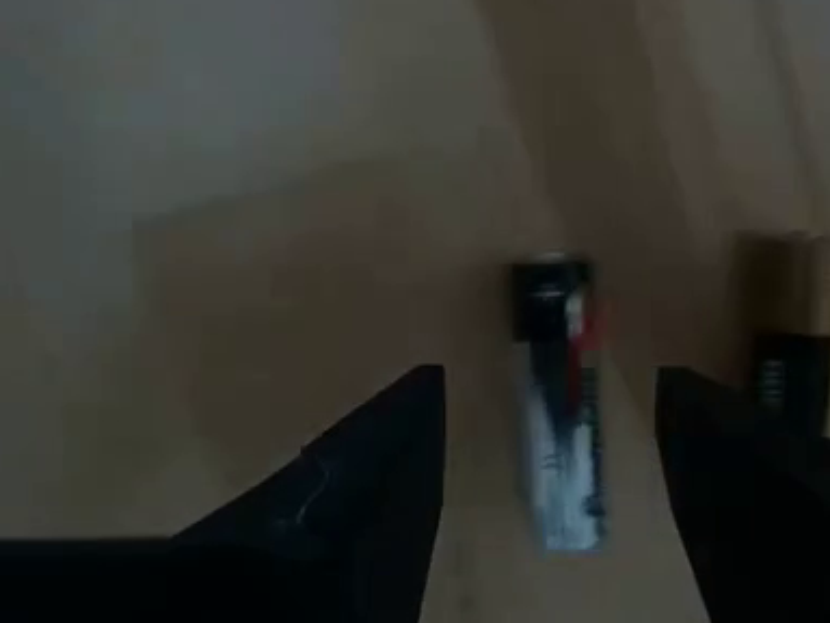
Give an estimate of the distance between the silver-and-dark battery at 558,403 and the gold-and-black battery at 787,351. Looks like 4.1 centimetres.
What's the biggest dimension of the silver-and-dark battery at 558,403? Roughly 5.0 centimetres at its longest.
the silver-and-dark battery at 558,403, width About 1.3 centimetres.
